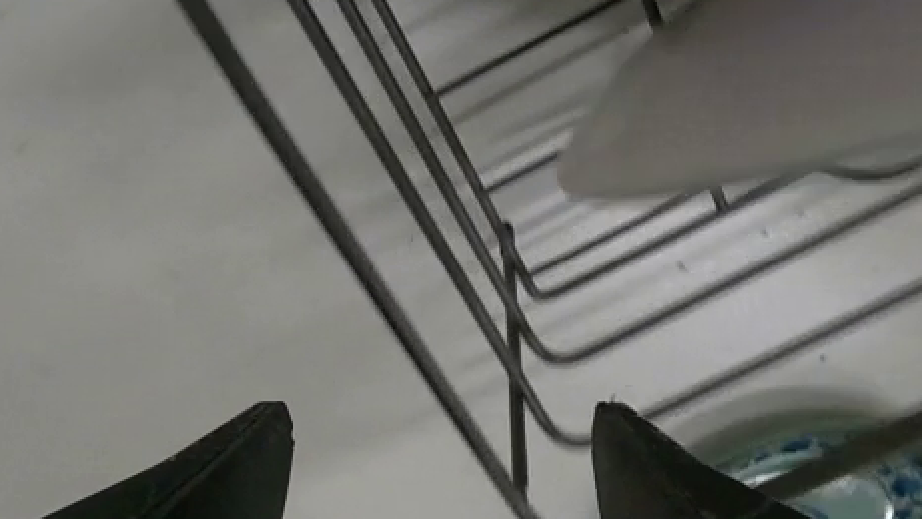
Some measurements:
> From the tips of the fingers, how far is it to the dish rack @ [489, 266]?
9.9 centimetres
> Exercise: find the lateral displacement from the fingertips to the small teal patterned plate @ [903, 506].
right 19.2 centimetres
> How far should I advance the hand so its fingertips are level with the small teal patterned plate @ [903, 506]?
6.8 centimetres
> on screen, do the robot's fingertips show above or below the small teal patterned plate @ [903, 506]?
above
